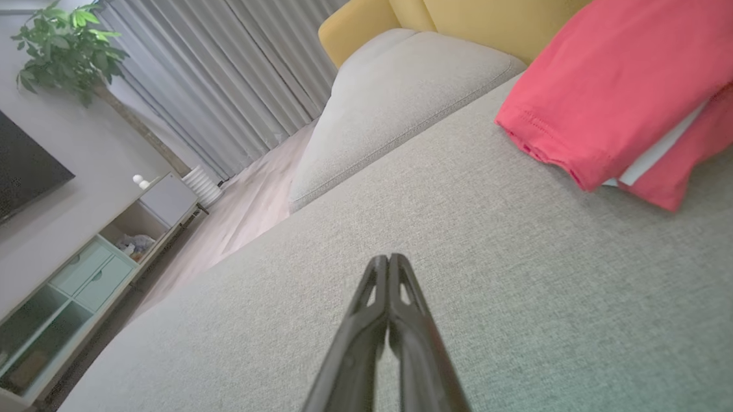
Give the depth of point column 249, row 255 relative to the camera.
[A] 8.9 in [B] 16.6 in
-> [B] 16.6 in
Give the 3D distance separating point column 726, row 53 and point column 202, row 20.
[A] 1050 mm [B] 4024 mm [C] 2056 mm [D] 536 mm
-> [B] 4024 mm
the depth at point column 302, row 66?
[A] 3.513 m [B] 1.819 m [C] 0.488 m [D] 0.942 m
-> [A] 3.513 m
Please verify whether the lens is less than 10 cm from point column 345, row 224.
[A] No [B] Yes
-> [A] No
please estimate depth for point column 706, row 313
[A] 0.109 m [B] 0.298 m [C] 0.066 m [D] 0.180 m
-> [A] 0.109 m
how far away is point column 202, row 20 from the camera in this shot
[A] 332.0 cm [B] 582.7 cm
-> [A] 332.0 cm
